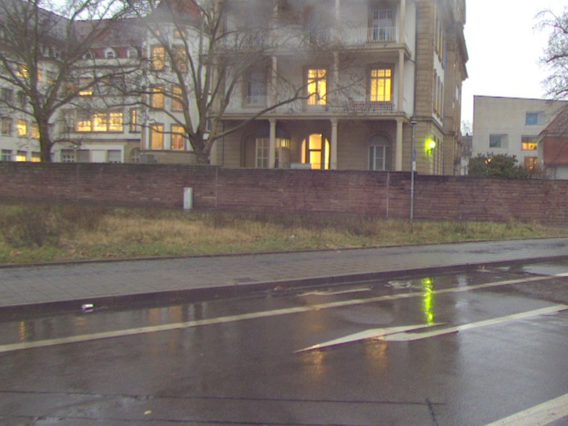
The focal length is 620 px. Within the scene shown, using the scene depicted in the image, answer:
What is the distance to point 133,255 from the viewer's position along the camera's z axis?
473 inches

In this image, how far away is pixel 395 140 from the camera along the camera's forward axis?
42662 millimetres

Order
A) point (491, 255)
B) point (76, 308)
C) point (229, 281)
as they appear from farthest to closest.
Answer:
1. point (491, 255)
2. point (229, 281)
3. point (76, 308)

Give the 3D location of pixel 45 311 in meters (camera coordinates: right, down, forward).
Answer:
(-3.04, 1.21, 8.16)

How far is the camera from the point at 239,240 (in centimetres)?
1509

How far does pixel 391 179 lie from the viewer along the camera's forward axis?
30.3m

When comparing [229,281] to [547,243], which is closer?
[229,281]

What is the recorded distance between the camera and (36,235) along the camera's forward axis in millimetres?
12655

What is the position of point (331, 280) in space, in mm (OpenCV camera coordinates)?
(882, 1166, 11068)

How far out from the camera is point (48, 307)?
27.0 ft

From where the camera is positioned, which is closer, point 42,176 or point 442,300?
point 442,300

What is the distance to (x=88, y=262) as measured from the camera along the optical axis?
11309 mm

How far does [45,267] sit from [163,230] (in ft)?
15.9

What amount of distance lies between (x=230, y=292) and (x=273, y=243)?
492 cm

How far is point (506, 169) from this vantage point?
2976cm

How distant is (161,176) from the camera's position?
34472 mm

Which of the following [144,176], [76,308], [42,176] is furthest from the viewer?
[42,176]

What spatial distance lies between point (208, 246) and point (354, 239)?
4.77m

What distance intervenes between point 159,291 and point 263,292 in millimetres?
1687

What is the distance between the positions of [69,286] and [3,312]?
1.29 metres

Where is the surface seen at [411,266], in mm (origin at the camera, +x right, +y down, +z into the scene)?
(2597, 1047, 12342)

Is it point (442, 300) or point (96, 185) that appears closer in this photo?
point (442, 300)

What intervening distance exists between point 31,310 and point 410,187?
79.3 ft
